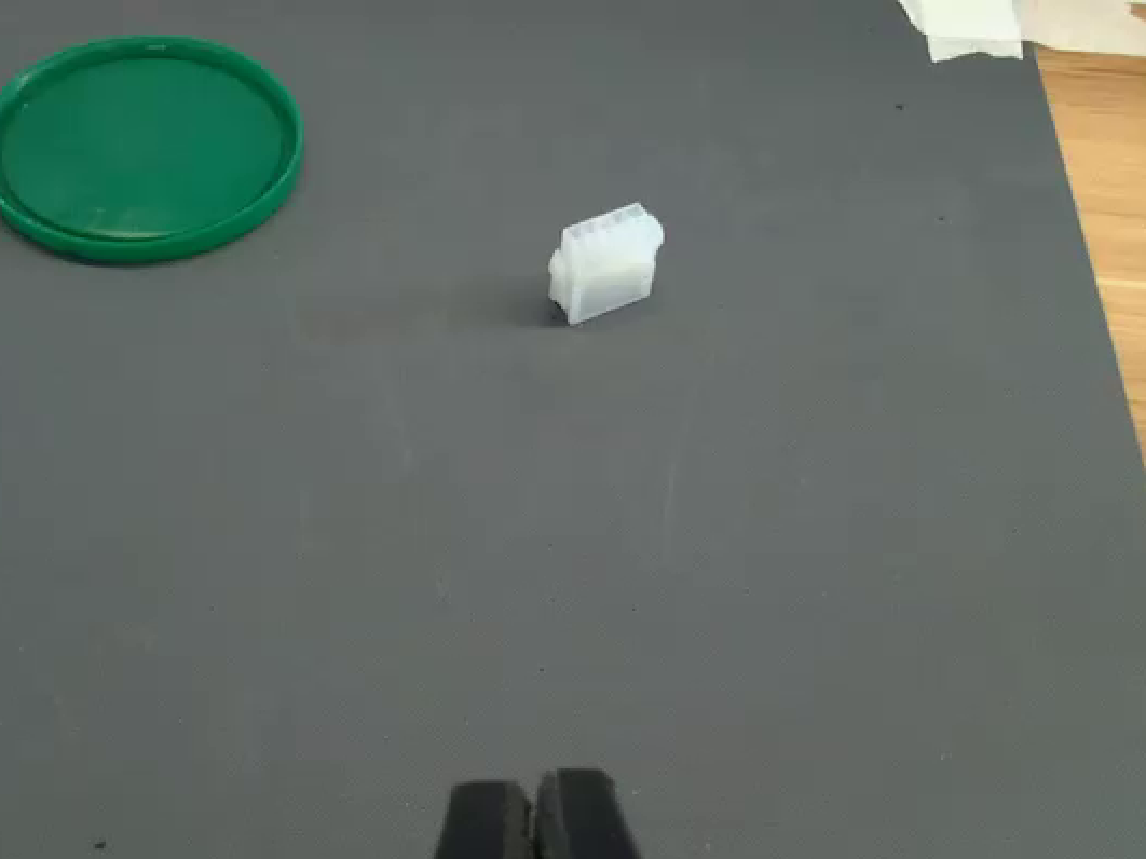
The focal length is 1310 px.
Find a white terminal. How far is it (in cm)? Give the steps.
Pixel: (609, 266)
Edges: (549, 284), (664, 240)
Apparent span = √((664 − 549)² + (284 − 240)²) = 123 px
Physical span ≈ 3.1 cm
Distance from the camera = focal length × physical span ÷ apparent span = 1310 × 3.1 ÷ 123 = 33.0 cm
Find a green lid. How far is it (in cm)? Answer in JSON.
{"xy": [137, 145], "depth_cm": 36.6}
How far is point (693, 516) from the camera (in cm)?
30.6
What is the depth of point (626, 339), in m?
0.34
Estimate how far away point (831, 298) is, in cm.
34.9
